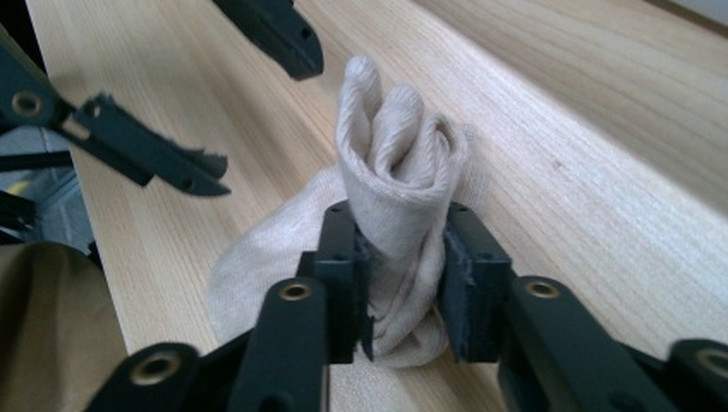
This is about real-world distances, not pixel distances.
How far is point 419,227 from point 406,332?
0.078ft

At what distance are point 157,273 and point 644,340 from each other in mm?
163

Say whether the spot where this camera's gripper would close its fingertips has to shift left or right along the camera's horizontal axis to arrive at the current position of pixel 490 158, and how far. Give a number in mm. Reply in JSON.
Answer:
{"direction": "right", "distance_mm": 32}

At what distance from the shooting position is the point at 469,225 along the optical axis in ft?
0.26

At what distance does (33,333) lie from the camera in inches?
7.39

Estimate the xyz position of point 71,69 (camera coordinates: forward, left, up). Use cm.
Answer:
(22.8, 18.0, 8.4)

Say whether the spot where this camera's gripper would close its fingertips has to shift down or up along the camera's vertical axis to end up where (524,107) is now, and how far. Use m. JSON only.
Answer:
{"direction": "up", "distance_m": 0.039}

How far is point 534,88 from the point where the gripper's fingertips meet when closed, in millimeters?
68

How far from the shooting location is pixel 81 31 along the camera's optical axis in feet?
0.79

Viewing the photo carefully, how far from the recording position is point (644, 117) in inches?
4.34

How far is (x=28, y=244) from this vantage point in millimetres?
225

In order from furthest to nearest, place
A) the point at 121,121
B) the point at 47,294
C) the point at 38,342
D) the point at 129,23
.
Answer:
the point at 129,23, the point at 47,294, the point at 38,342, the point at 121,121

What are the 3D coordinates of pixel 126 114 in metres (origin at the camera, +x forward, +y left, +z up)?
(0.092, 0.059, 0.023)

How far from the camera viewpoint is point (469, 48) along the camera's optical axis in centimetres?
13.9

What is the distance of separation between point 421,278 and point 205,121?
0.453 feet

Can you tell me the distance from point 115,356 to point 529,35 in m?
0.22

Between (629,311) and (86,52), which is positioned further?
(86,52)

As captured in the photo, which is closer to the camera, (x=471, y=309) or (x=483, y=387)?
(x=471, y=309)

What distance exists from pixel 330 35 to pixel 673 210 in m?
0.14

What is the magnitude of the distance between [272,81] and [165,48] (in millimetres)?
82

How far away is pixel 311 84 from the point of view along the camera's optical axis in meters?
0.16

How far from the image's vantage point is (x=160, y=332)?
0.14 m

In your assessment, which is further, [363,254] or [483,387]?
[483,387]

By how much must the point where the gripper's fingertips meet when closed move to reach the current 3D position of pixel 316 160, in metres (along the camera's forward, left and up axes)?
(0.031, 0.027, 0.024)

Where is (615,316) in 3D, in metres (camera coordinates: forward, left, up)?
(0.095, -0.065, -0.029)

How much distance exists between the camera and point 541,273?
104 mm

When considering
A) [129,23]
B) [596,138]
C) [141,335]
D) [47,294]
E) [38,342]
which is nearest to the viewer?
[596,138]
